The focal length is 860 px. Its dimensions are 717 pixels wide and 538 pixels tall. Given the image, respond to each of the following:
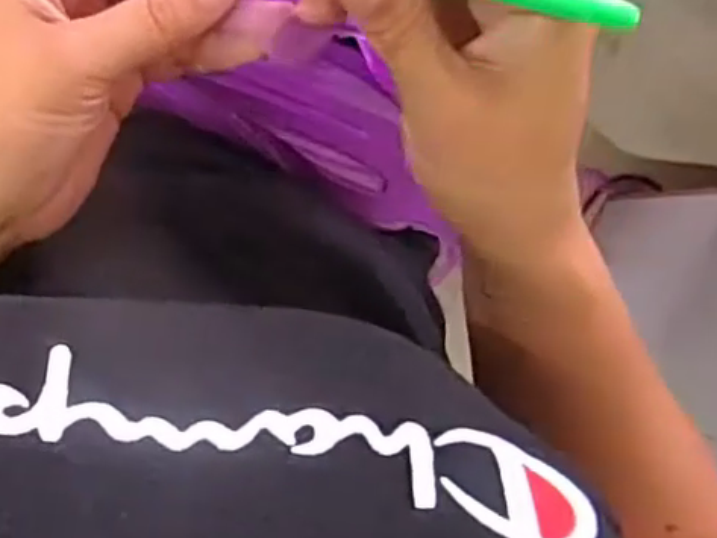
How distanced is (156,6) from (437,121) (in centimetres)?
9.3

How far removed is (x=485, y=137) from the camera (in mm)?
274

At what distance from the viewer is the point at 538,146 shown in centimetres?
27.5

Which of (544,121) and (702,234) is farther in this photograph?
(702,234)

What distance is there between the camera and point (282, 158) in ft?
1.303

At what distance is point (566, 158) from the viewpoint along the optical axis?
0.932ft

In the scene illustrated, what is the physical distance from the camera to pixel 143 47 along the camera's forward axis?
0.259 meters

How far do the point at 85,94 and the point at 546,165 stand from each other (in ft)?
0.474

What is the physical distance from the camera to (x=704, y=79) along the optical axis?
0.725 m

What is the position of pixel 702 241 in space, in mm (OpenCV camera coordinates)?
(361, -29, 981)

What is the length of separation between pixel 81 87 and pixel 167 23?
0.109 ft

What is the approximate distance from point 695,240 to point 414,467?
0.847 metres

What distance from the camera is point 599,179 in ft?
3.993

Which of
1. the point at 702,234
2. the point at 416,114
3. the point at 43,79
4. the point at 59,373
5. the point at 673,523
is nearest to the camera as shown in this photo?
the point at 59,373

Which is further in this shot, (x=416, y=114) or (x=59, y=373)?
(x=416, y=114)

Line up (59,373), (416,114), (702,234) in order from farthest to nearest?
(702,234), (416,114), (59,373)

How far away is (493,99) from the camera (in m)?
0.267

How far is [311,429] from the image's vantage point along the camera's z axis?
22.3 cm

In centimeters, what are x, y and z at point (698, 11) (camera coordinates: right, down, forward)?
(23.2, -17.9, 64.2)

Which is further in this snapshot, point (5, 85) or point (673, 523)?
point (673, 523)

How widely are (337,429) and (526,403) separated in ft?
0.548

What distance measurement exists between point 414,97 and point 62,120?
108 mm

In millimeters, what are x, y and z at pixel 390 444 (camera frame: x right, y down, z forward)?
(8, 46, 230)
